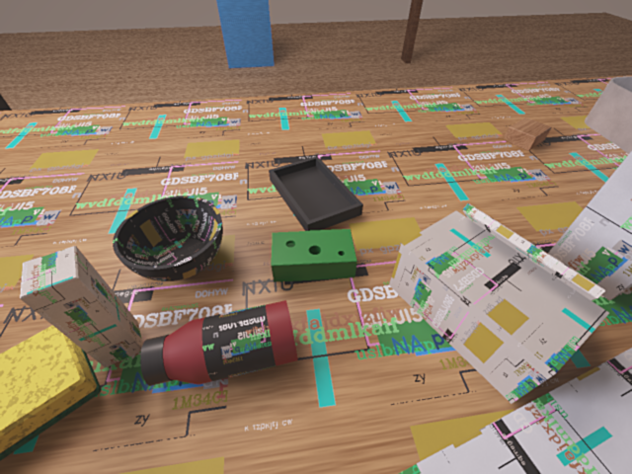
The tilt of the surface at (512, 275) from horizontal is 0 degrees.
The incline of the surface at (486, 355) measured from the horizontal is 90 degrees.
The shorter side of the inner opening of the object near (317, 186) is 5.6 centimeters.
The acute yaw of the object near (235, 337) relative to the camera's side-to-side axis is 14 degrees.
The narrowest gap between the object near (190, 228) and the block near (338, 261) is 4.3 centimeters.
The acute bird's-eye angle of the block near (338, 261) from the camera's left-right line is 4 degrees.
